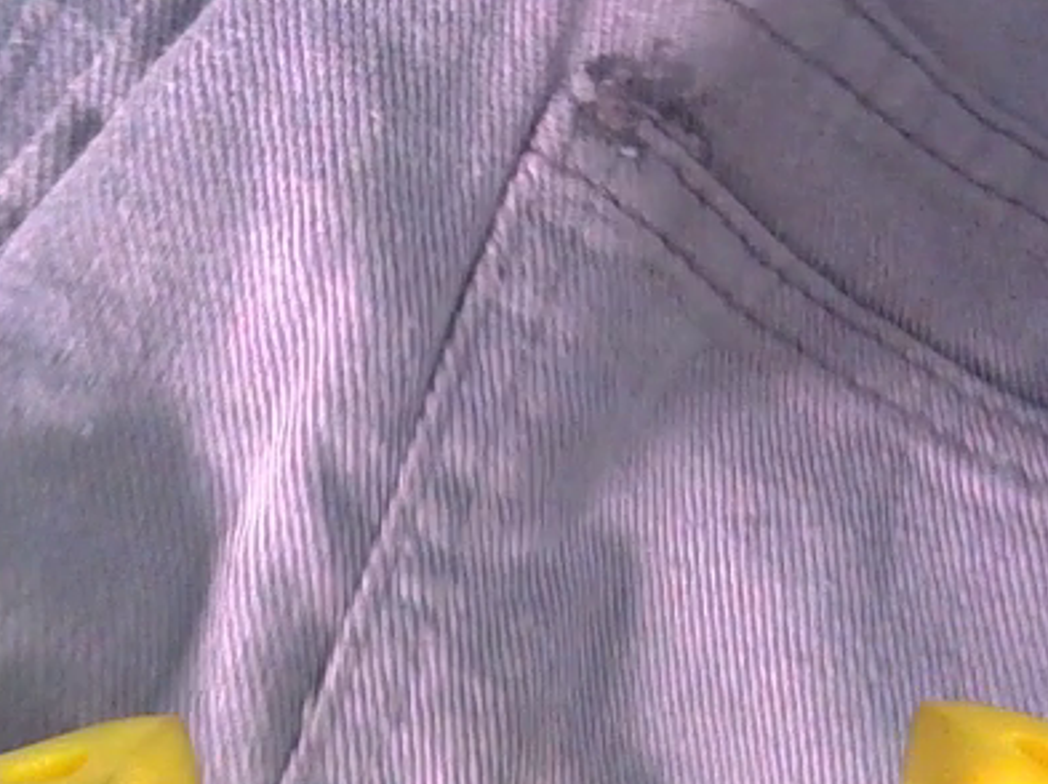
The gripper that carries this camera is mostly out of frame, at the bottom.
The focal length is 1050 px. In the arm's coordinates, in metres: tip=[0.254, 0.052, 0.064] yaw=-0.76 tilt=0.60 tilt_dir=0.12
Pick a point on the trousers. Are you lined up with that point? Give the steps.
Trousers: at (542, 278)
Where the gripper would land if lowered straight down: (439, 677)
Error right in the picture ≈ 0.014 m
Error up in the picture ≈ 0.046 m
Picture right, in the arm's axes = (cos(yaw), sin(yaw)) = (cos(-0.76), sin(-0.76)) = (0.725, -0.689)
Picture up, in the arm's axes = (-sin(yaw), cos(yaw)) = (0.689, 0.725)
Move = error right × picture right + error up × picture up = 0.014 × (0.725, -0.689) + 0.046 × (0.689, 0.725) = (0.042, 0.024) m
New position = tip + move = (0.254, 0.052) + (0.042, 0.024) = (0.296, 0.076) m
Length of the move = √(0.042² + 0.024²) = 0.048 m
Lined up (within 0.02 m)? 0.048 ≥ 0.02, so no
